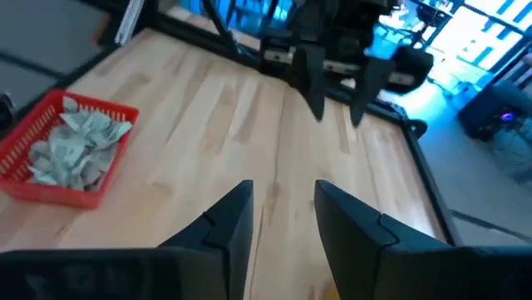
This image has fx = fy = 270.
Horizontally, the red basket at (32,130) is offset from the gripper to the left.
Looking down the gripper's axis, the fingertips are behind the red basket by 21.4 centimeters.
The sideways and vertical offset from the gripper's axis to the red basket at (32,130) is 29.1 centimeters to the left and 3.7 centimeters down.
